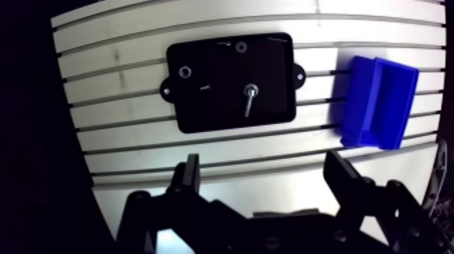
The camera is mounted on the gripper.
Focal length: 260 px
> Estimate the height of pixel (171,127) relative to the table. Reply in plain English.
Its height is 0 inches.
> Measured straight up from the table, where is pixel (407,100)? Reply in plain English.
It's 3 inches up.
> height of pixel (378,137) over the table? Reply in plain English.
Its height is 1 inch.
